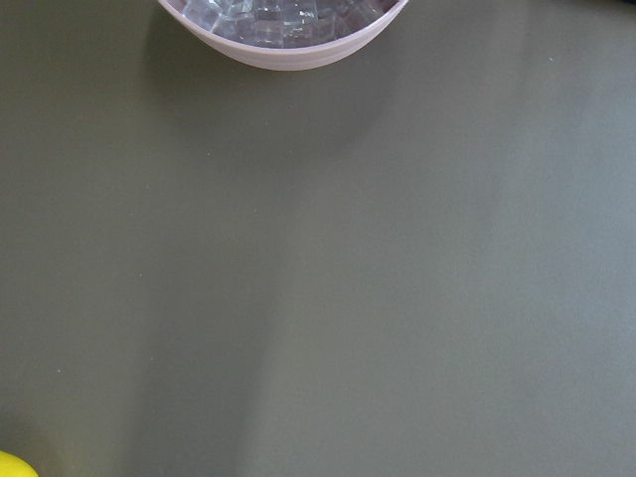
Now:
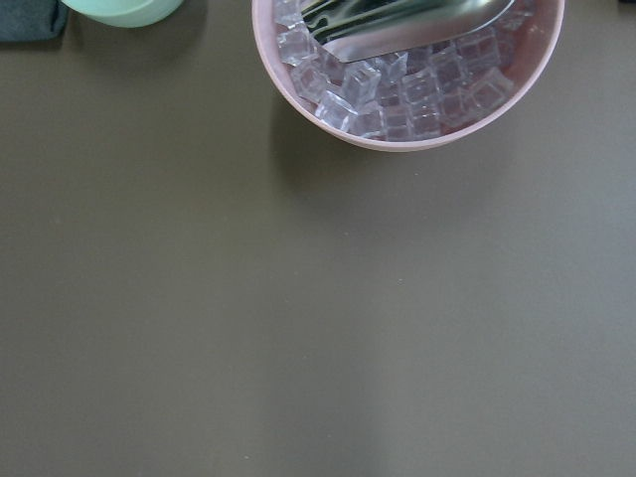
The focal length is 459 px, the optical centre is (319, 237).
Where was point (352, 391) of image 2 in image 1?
[192, 316]
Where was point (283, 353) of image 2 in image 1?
[125, 270]
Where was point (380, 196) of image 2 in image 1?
[250, 120]
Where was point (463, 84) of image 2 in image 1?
[342, 11]
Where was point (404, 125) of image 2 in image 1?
[277, 40]
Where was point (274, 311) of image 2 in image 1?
[121, 225]
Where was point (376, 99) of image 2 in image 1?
[252, 11]
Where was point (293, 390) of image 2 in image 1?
[130, 309]
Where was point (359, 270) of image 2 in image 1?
[217, 194]
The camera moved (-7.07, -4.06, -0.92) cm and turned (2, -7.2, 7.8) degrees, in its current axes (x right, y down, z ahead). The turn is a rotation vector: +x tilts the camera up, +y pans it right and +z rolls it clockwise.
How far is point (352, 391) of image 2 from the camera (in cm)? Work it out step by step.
Same point in image 1: (192, 316)
Lens distortion: small
Corrected for the turn = (192, 316) rotated by (-2, 7.2, -7.8) degrees = (264, 343)
Parallax in x = 264 - 352 = -88 px
Pixels from centre = 264 - 319 = -55 px
Depth = (focal length * move right - pixels from centre * move ahead) / parallax = (459 * (-7.07) - (-55) * (-0.92)) / (-88) = (-3245.13 - 50.6) / (-88) = -3295.73 / (-88) = 37.5 cm
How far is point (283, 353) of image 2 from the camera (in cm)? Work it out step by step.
Same point in image 1: (125, 270)
Lens distortion: small
Corrected for the turn = (125, 270) rotated by (-2, 7.2, -7.8) degrees = (196, 306)
Parallax in x = 196 - 283 = -87 px
Pixels from centre = 196 - 319 = -123 px
Depth = (focal length * move right - pixels from centre * move ahead) / parallax = (459 * (-7.07) - (-123) * (-0.92)) / (-87) = (-3245.13 - 113.16) / (-87) = -3358.29 / (-87) = 38.6 cm
